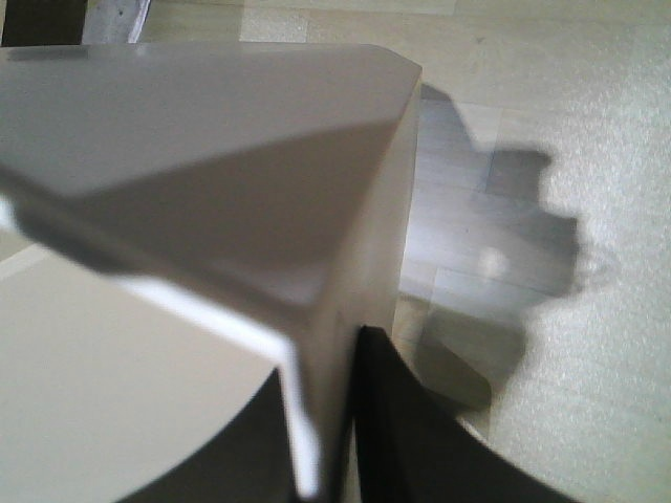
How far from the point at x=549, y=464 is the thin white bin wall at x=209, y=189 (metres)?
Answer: 0.794 m
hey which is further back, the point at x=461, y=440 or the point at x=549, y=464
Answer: the point at x=549, y=464
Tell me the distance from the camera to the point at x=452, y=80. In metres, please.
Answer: 0.798 m
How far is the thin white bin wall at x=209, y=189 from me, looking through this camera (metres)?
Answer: 0.087 m
